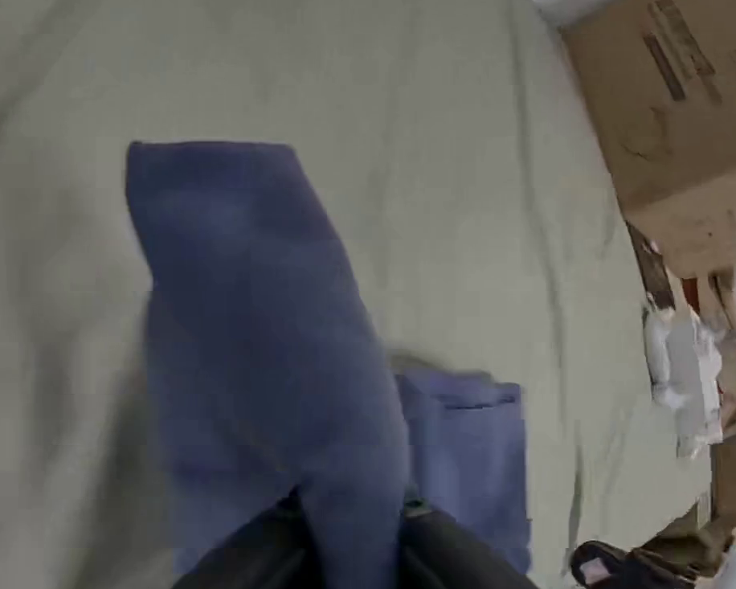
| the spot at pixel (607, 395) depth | 21.4 inches. |
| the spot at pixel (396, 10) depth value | 19.0 inches. |
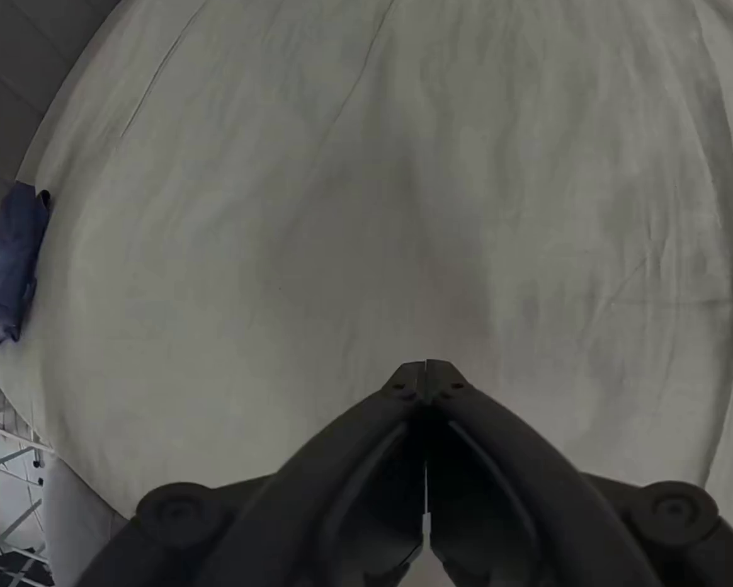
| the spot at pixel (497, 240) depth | 5.8 inches. |
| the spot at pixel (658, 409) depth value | 4.4 inches. |
